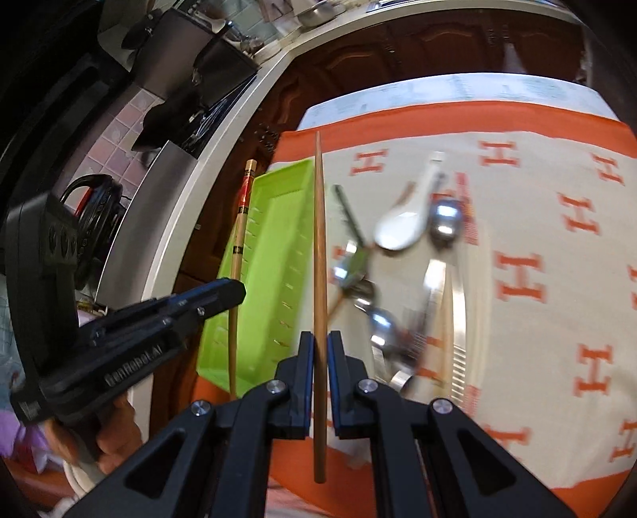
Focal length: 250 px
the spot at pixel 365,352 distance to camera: 21.6 centimetres
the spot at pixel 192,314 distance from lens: 11.7 centimetres
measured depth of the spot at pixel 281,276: 24.7 centimetres
